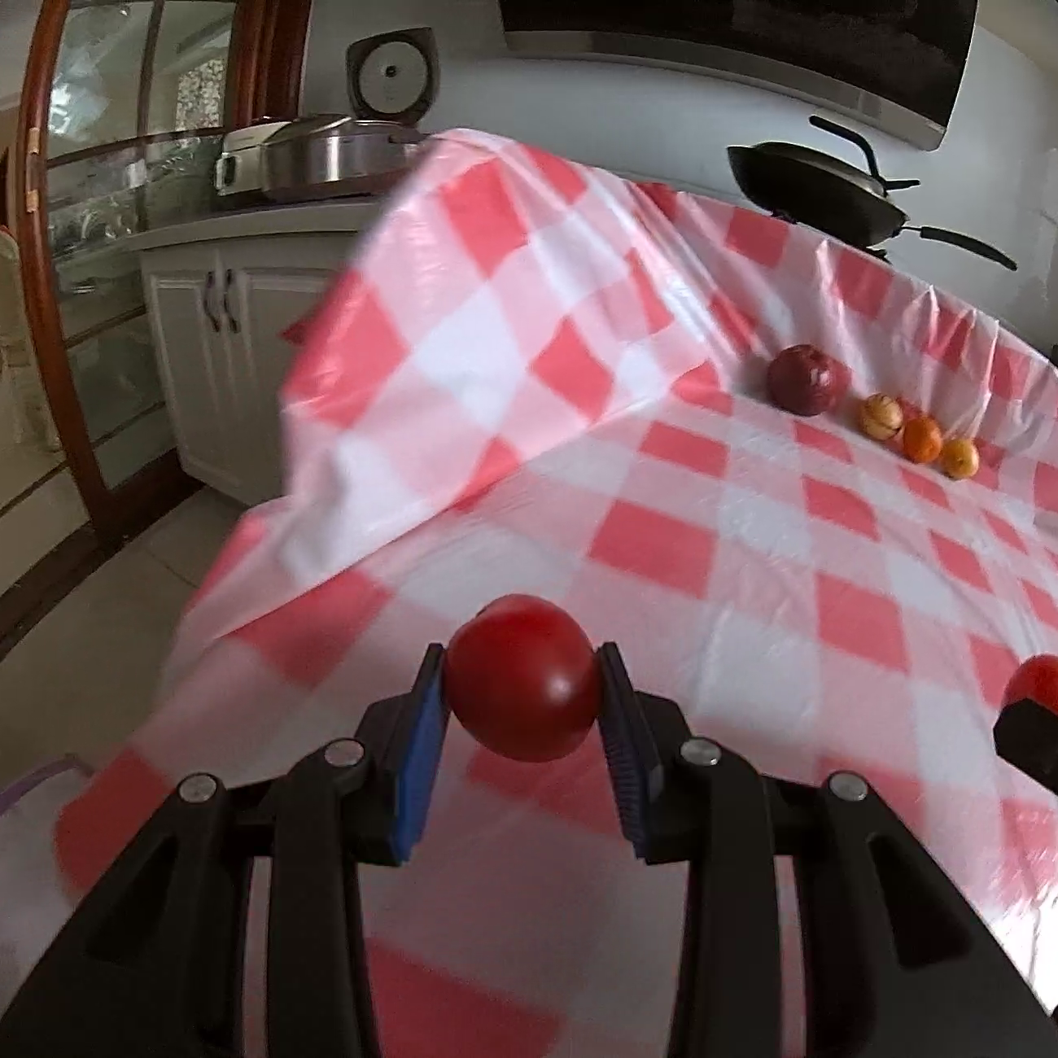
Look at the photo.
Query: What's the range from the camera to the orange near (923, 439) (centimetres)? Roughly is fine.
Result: 35 cm.
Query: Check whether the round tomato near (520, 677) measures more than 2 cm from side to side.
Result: Yes.
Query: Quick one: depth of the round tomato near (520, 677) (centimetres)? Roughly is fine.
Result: 10 cm.
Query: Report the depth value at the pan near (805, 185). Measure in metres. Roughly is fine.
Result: 0.48 m.
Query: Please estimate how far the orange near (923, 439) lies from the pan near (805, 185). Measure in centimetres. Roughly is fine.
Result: 41 cm.
